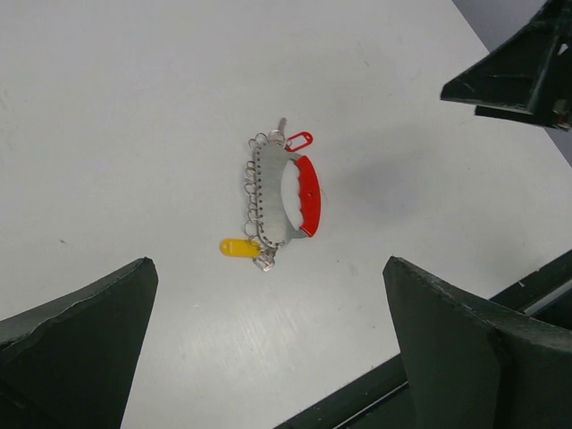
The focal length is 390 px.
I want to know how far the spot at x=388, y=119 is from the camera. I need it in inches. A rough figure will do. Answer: 24
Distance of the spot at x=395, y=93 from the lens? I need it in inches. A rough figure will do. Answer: 26
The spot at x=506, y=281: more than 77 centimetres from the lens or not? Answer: No
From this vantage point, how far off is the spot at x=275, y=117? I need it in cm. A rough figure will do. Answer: 56
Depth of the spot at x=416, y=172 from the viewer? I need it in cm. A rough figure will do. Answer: 60
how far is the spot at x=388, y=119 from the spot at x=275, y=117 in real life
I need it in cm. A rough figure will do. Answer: 19
